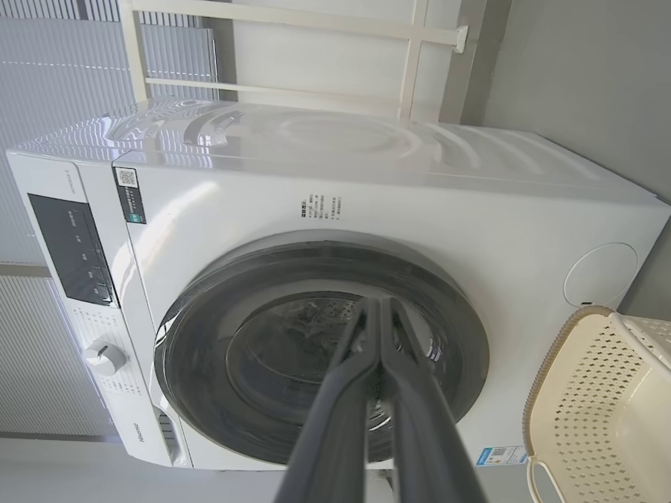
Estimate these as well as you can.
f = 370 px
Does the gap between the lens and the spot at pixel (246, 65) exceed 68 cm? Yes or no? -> Yes
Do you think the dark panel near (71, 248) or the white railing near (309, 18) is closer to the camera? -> dark panel
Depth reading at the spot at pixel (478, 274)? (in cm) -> 45.4
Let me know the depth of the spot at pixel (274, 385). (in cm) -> 61.2
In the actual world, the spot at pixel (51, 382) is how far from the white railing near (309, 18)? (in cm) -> 209.5
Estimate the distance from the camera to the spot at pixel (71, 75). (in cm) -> 119.0
